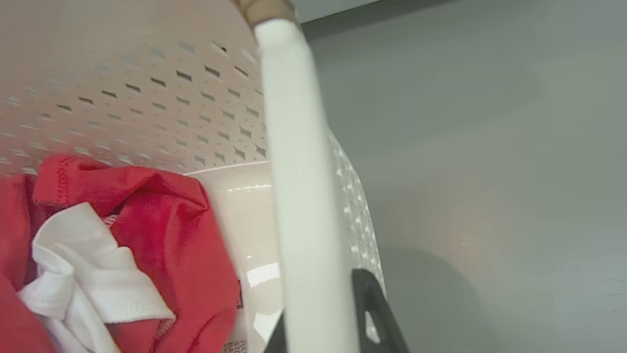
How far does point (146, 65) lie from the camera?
0.193 metres

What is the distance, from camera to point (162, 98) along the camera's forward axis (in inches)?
8.24

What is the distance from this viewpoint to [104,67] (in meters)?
0.196

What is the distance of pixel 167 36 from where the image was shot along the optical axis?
0.178m

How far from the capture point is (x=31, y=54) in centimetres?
19.1

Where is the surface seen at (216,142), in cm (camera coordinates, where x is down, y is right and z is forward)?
(-1.5, -4.6, 23.5)

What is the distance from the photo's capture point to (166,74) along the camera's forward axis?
19.5 cm

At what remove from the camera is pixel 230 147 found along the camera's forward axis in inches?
9.38

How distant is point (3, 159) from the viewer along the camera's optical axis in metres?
0.243

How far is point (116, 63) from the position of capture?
194mm
